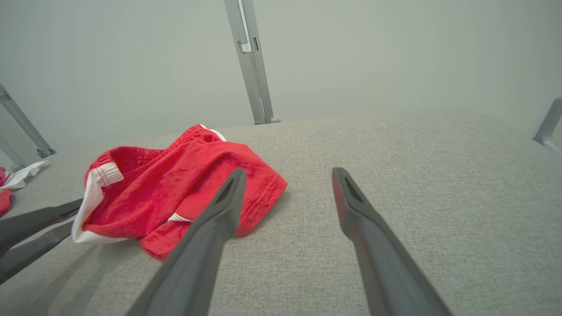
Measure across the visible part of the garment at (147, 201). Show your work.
Physical span ~ 19.5 cm
Edge pixels: (73, 222), (270, 167)
Span in pixels = sqrt((270 - 73)**2 + (222 - 167)**2) = 205 px
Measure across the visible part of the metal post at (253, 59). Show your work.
Physical span ~ 6.7 cm
Edge pixels: (239, 63), (262, 58)
Span in pixels = sqrt((262 - 239)**2 + (63 - 58)**2) = 24 px
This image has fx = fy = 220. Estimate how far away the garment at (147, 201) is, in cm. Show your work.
Depth = focal length * physical span / span in pixels = 220 * 19.5 / 205 = 20.9 cm
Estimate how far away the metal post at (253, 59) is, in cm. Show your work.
Depth = focal length * physical span / span in pixels = 220 * 6.7 / 24 = 61.4 cm
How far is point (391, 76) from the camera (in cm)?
60.4
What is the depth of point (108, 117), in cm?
75.6
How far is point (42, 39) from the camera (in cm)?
62.0
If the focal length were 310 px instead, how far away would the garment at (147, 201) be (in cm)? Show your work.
Depth = focal length * physical span / span in pixels = 310 * 19.5 / 205 = 29.5 cm
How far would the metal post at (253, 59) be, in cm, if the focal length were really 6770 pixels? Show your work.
Depth = focal length * physical span / span in pixels = 6770 * 6.7 / 24 = 1890.0 cm
